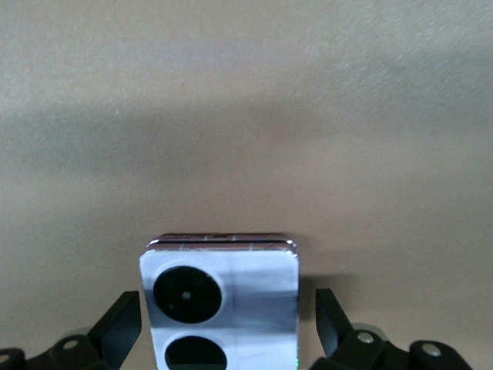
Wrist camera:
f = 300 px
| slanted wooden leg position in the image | Not in frame |
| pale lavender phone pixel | (219, 297) |
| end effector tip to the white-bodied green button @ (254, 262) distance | Not in view |
